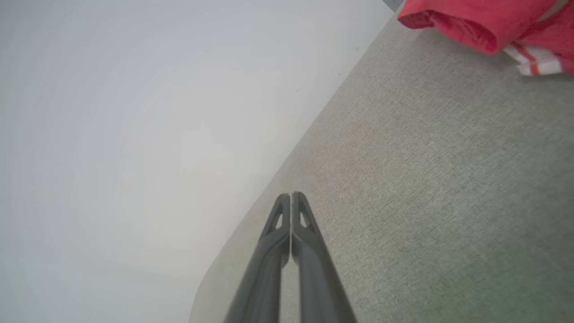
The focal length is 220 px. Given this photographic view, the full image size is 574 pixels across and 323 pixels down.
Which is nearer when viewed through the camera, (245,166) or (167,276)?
(245,166)

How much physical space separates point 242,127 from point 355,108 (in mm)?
377

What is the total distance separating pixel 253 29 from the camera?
489 millimetres

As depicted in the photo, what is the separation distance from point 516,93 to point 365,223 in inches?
5.51

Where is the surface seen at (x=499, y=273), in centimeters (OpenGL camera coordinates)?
(11.2, -5.9, -11.1)

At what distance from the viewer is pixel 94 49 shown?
0.442 metres

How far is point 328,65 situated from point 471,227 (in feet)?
1.644

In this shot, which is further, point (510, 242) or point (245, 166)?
point (245, 166)

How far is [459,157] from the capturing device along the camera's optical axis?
0.151 m

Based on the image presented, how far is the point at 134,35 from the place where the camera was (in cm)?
44.4

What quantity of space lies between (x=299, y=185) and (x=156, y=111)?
440 mm

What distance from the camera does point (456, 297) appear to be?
0.403 feet

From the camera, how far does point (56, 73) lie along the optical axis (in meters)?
0.448

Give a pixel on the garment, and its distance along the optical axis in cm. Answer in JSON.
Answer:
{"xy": [484, 25], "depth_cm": 13.0}

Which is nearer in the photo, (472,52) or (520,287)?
(520,287)

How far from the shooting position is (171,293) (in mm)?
922

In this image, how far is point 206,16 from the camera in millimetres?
464

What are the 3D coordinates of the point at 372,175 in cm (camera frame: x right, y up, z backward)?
(8.1, -1.3, -21.0)
